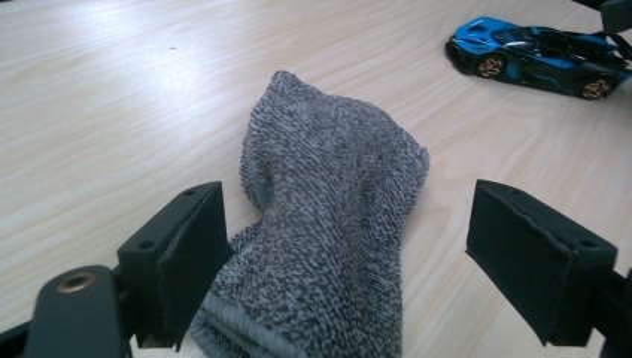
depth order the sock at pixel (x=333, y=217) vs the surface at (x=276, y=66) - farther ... the surface at (x=276, y=66)
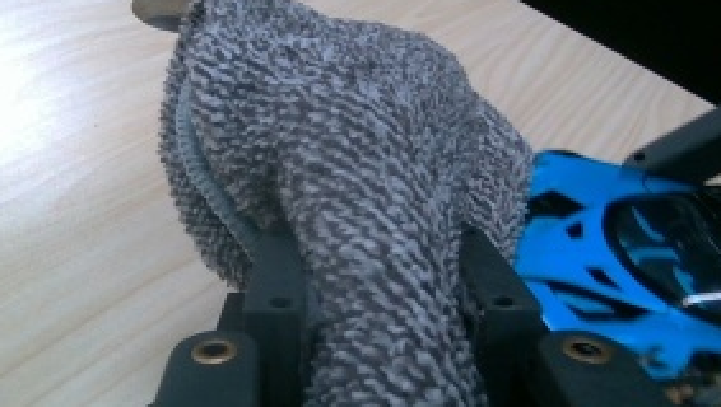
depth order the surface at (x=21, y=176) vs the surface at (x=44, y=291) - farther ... the surface at (x=21, y=176)
